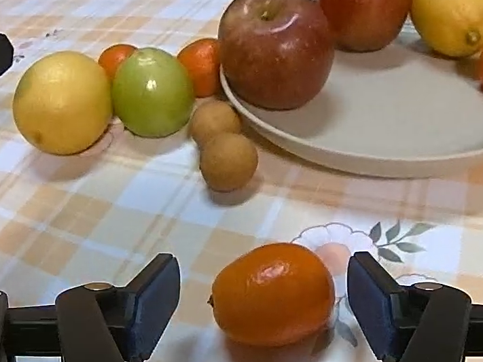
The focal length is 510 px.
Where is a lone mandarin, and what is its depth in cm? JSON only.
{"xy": [273, 293], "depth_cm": 13.4}
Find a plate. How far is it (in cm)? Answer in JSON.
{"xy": [422, 137], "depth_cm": 25.2}
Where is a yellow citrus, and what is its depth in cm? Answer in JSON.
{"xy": [61, 102], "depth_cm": 24.7}
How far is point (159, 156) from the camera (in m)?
0.27
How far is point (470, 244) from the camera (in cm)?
19.6
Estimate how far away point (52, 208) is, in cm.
24.2
